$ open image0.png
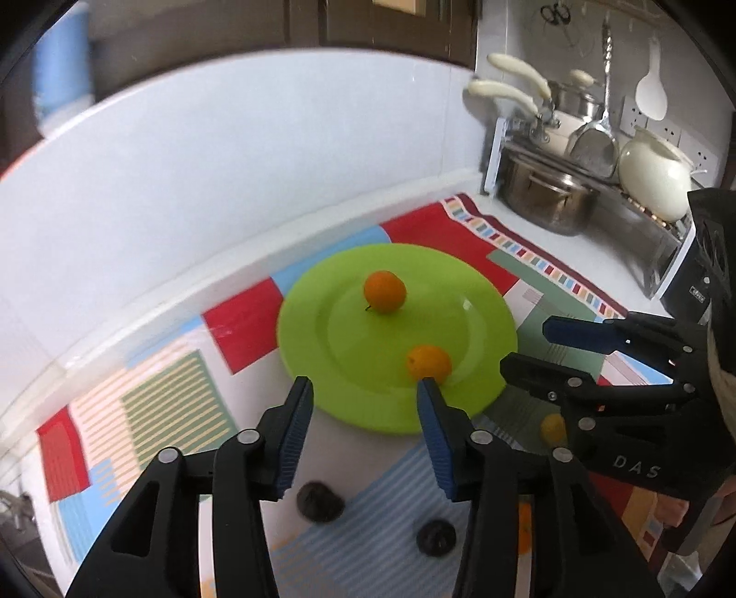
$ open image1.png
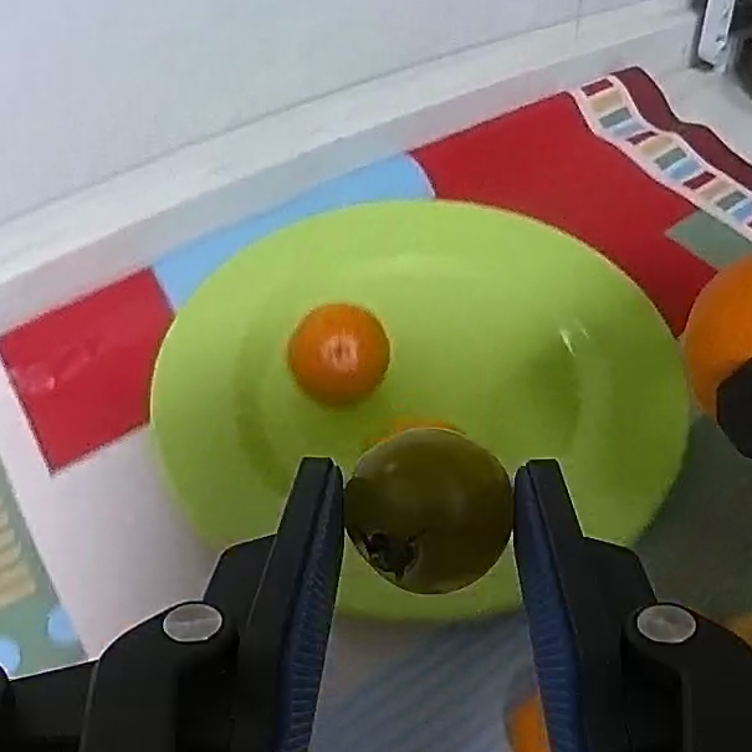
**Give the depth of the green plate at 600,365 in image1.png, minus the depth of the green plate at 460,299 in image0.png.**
42 mm.

